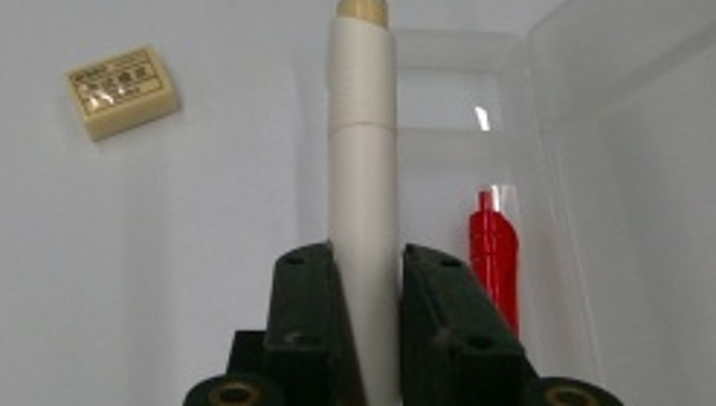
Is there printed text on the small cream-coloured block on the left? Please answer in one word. Yes
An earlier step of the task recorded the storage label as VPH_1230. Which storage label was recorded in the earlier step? The recorded storage label was VPH_1230.
Can you measure the spot at (714, 59) to the red pen seen at (491, 262) (centimeters)? Round it. Number only. 8
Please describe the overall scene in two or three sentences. A dark gripper holds a white cylindrical object with a tan tip above a pale surface. A small cream-coloured block with dark printing lies to the left, and a translucent plastic container is on the right. A red object with a narrow tip is visible within the container.
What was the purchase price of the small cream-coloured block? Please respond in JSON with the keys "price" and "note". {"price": null, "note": "The price cannot be determined from the photo."}
